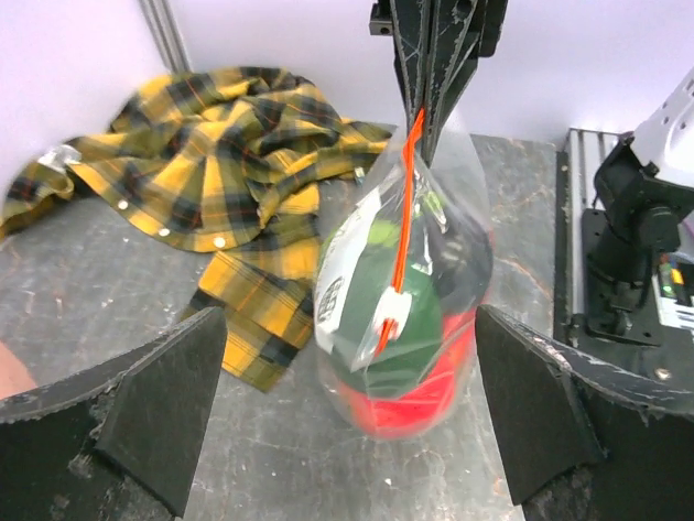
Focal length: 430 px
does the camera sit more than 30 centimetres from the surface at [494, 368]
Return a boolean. False
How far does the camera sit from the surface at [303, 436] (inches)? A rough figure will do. About 15 inches.
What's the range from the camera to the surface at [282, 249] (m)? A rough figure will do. About 0.54 metres.
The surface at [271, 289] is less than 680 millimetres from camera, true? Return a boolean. True
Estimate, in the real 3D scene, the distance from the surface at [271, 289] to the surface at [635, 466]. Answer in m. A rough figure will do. About 0.40 metres.
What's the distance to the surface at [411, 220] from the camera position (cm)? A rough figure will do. About 20 centimetres.
